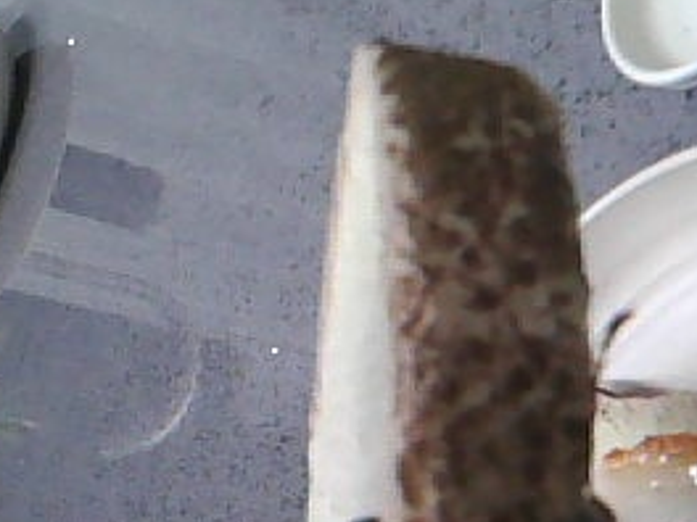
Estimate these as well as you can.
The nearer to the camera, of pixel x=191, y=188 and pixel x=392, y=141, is pixel x=392, y=141.
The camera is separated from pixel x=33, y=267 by 84 centimeters.
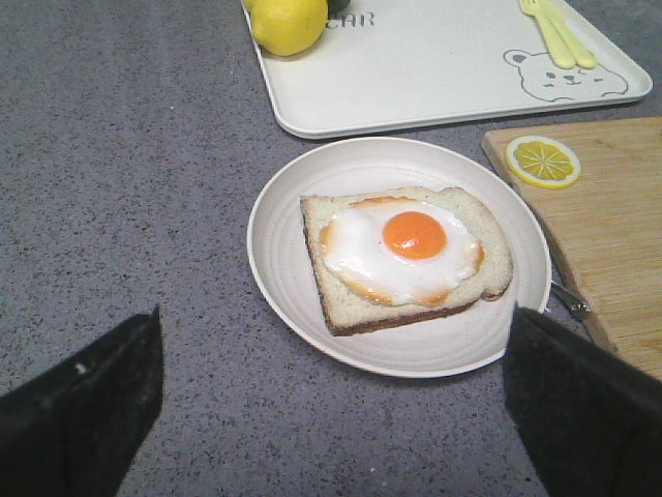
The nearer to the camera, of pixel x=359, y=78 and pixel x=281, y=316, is pixel x=281, y=316.
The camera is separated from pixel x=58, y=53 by 49 centimeters.
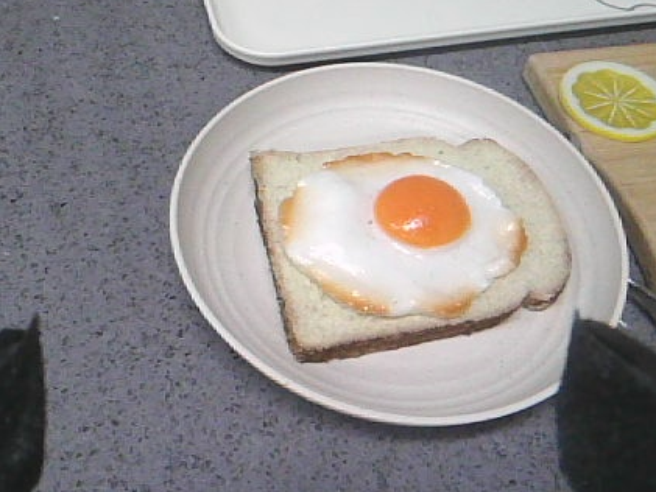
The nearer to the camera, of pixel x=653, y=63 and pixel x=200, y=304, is pixel x=200, y=304.
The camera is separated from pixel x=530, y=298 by 33 centimeters.
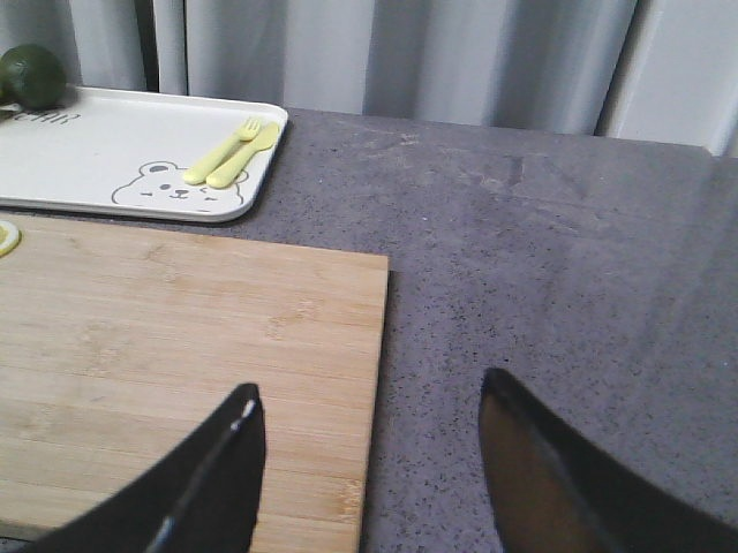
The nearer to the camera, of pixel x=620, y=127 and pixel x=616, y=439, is pixel x=616, y=439.
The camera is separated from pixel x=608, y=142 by 70 centimeters.
